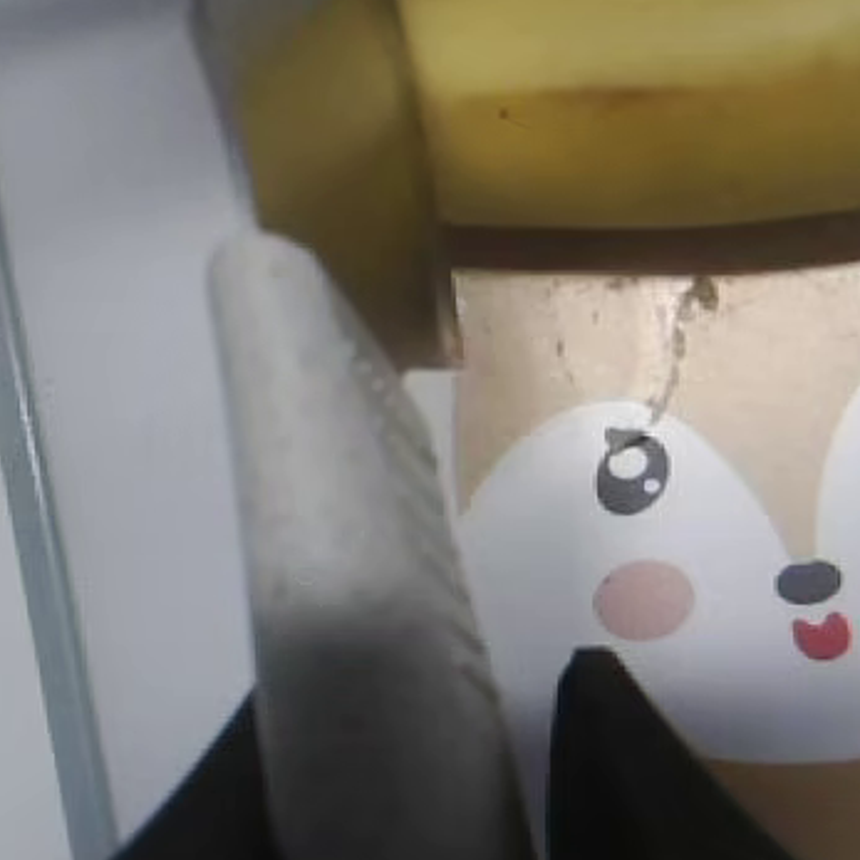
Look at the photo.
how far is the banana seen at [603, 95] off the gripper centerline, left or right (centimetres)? It's 1.9 centimetres to the right.
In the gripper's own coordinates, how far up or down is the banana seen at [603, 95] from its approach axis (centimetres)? Move 5.9 centimetres up.
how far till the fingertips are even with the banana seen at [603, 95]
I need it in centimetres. 4.2 centimetres in the pointing direction.
